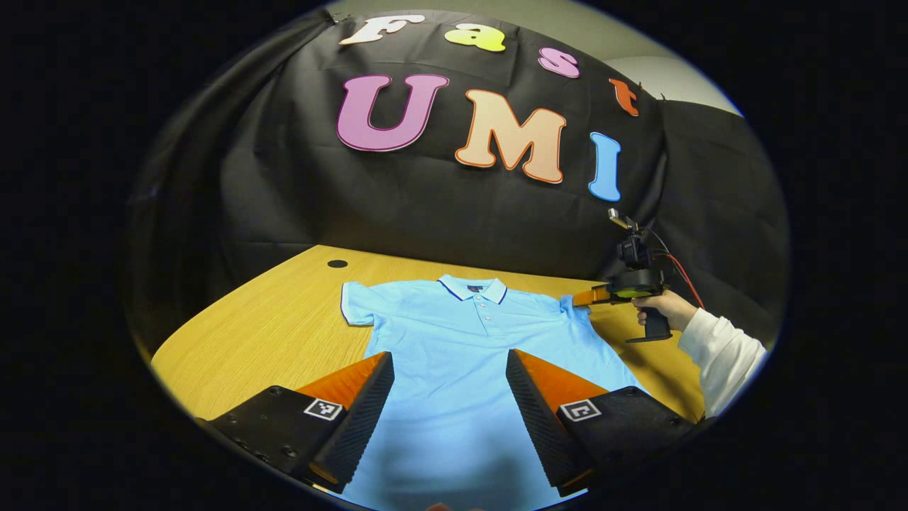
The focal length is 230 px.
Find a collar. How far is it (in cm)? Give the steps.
Pixel: (493, 292)
Edges: (444, 286), (506, 292)
Size in the image = √((506 − 444)² + (292 − 286)²) = 62 px
Real size ≈ 14.6 cm
Depth = focal length × real size / size in the image = 230 × 14.6 / 62 = 54.2 cm
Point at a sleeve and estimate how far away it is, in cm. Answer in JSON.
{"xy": [367, 302], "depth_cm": 37.6}
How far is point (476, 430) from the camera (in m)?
0.17
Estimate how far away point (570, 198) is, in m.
0.61
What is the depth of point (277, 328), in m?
0.25
